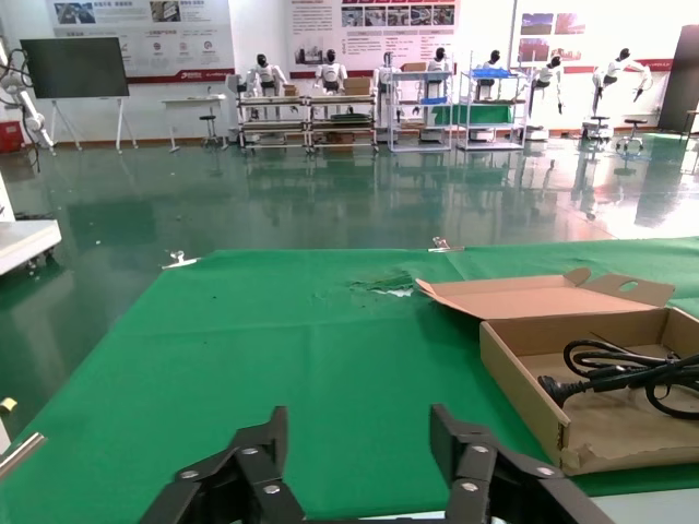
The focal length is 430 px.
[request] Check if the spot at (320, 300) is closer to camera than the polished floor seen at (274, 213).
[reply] yes
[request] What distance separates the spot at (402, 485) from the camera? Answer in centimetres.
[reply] 37
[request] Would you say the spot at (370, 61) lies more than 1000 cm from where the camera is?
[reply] no
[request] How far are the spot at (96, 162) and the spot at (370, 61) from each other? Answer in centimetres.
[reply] 381
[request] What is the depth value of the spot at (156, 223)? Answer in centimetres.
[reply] 337
